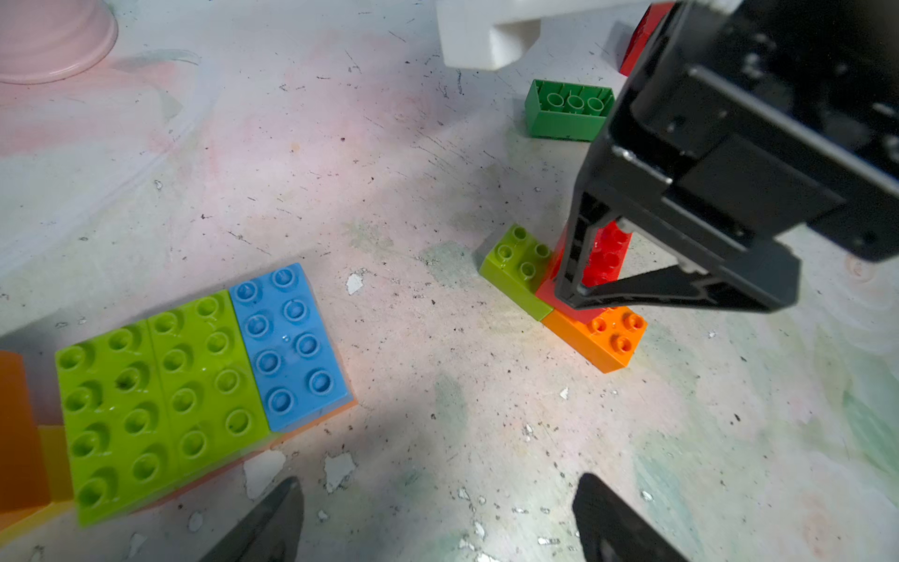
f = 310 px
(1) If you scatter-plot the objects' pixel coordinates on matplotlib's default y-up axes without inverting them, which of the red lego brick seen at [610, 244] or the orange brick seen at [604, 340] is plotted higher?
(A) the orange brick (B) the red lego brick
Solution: (A)
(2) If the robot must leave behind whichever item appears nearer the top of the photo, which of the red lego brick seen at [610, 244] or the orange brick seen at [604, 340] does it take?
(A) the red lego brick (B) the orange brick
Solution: (B)
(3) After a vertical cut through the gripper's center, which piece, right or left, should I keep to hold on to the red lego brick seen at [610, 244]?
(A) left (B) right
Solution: (B)
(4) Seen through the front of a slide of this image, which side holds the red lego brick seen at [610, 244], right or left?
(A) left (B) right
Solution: (B)
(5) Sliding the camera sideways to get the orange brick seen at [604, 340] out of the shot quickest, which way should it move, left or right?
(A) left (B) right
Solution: (A)
